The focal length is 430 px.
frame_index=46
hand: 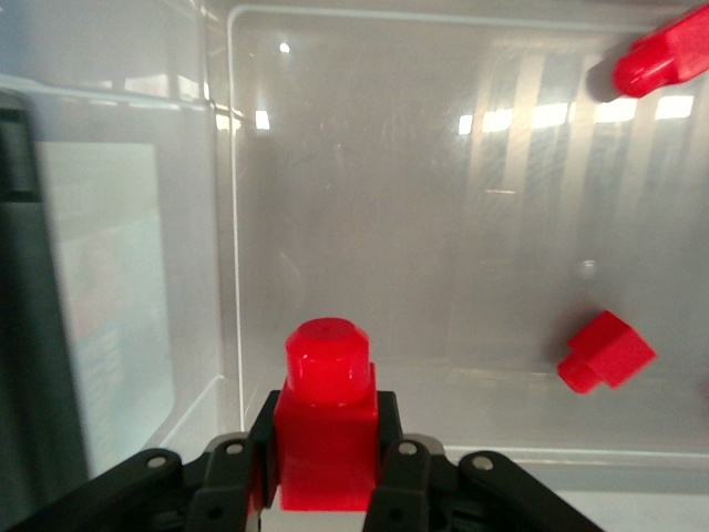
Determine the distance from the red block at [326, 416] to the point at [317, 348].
2.1 centimeters
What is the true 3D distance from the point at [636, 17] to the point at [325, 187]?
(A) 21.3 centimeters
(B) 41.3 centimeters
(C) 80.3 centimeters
(A) 21.3 centimeters
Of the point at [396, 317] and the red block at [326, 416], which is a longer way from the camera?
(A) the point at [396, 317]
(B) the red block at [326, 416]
(A) the point at [396, 317]
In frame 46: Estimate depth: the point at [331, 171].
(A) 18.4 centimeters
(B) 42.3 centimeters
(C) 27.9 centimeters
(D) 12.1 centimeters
(C) 27.9 centimeters
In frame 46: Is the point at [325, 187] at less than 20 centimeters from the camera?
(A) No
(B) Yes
(A) No
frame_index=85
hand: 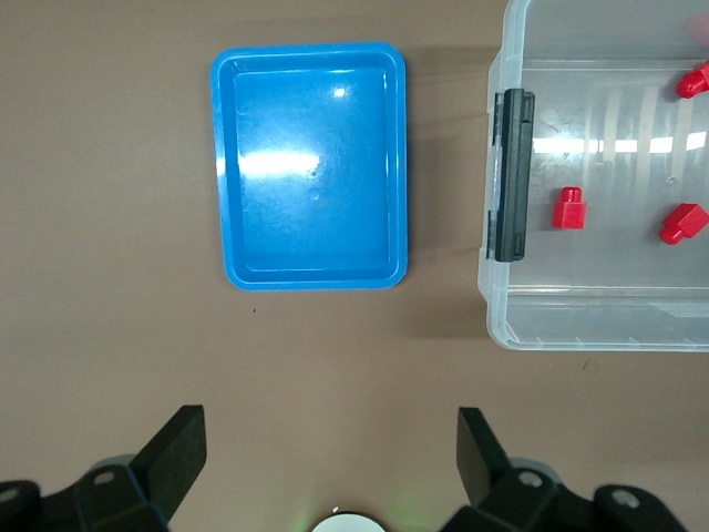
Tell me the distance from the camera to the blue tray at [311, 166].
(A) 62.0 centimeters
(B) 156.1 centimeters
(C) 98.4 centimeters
(A) 62.0 centimeters
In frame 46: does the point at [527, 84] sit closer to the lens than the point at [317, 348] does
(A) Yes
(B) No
(B) No
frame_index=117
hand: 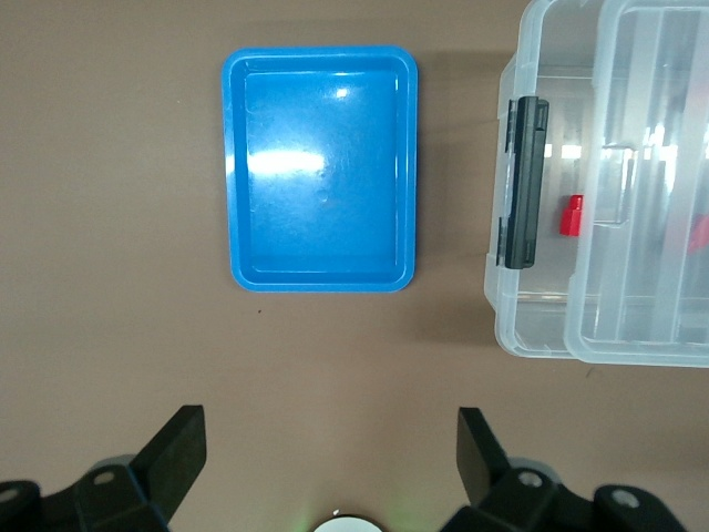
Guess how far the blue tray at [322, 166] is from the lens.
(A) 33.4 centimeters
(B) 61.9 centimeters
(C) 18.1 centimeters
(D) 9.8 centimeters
(B) 61.9 centimeters
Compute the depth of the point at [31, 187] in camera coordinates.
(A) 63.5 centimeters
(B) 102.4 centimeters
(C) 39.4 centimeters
(A) 63.5 centimeters
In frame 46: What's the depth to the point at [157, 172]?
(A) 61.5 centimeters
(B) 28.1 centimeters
(B) 28.1 centimeters
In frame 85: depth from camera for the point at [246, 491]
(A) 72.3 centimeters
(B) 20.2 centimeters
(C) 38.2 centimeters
(A) 72.3 centimeters
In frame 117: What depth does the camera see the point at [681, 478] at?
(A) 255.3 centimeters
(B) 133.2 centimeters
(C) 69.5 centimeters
(C) 69.5 centimeters
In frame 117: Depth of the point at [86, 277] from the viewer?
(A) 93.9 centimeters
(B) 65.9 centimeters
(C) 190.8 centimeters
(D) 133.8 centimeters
(B) 65.9 centimeters
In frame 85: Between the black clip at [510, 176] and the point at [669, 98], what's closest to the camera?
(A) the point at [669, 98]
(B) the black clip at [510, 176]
(B) the black clip at [510, 176]
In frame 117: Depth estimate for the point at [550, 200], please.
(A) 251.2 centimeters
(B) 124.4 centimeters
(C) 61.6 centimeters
(C) 61.6 centimeters
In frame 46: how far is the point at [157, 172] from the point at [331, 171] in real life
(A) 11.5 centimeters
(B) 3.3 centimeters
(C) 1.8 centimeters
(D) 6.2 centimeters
(A) 11.5 centimeters
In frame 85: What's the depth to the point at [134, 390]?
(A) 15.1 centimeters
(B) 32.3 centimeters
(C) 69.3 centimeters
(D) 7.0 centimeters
(C) 69.3 centimeters
